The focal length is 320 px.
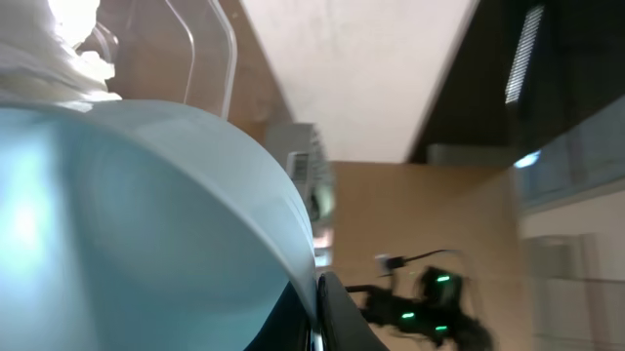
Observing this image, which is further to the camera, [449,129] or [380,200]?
[380,200]

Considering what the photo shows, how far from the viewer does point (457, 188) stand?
1.16 metres

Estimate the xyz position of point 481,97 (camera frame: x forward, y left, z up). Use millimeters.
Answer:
(814, -430, 203)

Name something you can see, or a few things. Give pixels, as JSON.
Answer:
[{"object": "clear tub", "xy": [200, 58]}]

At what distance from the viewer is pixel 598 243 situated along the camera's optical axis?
1.97 meters

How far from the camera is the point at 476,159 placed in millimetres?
1176

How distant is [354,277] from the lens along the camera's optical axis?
114.9cm

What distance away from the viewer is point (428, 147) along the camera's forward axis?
1.09 m

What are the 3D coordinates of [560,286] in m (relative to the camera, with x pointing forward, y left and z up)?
(2.238, -1.748, -0.784)

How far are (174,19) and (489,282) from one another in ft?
3.83

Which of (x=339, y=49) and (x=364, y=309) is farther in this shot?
(x=339, y=49)

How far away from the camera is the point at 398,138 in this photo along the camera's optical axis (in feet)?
3.37

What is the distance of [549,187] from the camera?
239.4cm

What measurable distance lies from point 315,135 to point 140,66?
42.3cm

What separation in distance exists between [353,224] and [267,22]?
821 millimetres

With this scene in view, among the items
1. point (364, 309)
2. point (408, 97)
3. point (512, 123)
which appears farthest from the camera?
point (512, 123)

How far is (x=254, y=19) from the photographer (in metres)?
0.55

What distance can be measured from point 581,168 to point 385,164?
1724mm
